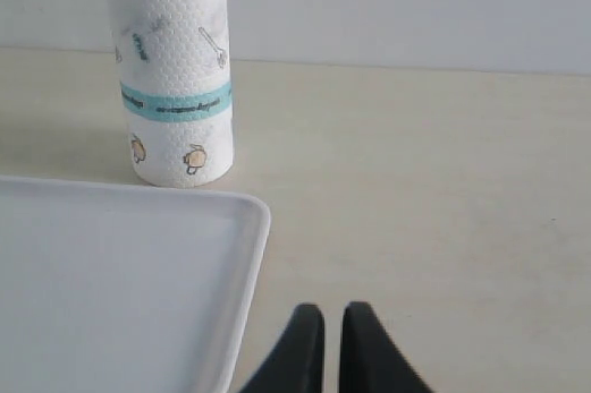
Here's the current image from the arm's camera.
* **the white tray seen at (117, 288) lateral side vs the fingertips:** left
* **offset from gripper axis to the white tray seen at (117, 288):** 13.7 centimeters to the left, 10.8 centimeters down
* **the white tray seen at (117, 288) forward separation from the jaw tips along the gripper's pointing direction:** 21.2 centimeters
